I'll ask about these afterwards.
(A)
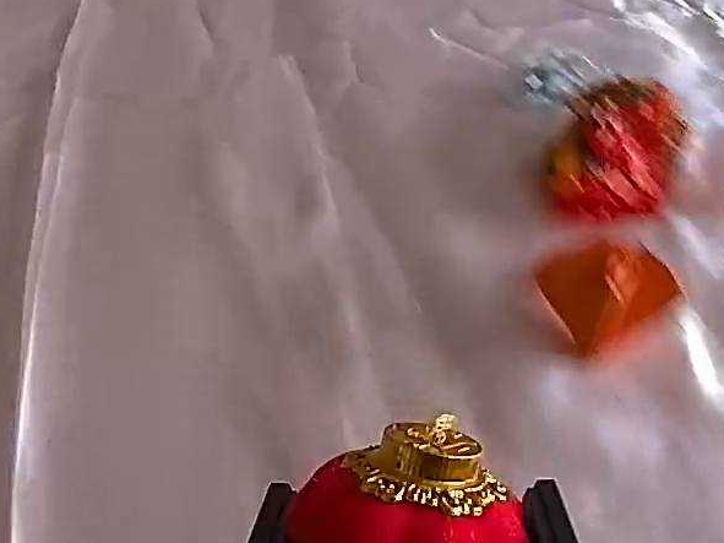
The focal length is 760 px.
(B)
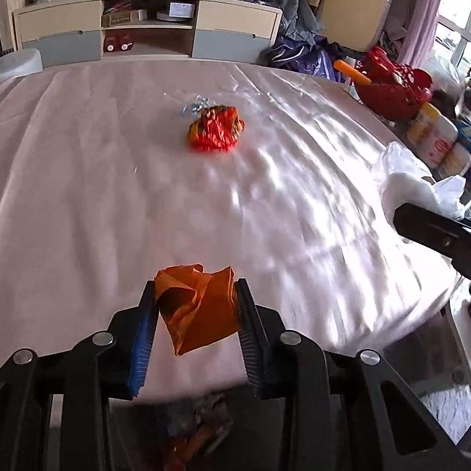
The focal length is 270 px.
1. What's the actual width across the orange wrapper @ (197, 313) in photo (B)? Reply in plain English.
I'd put it at 3 centimetres.
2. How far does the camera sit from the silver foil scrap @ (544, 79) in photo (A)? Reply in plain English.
Depth: 33 centimetres.
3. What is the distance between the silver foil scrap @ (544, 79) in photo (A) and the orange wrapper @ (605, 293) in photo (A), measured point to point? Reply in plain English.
14 centimetres or so.
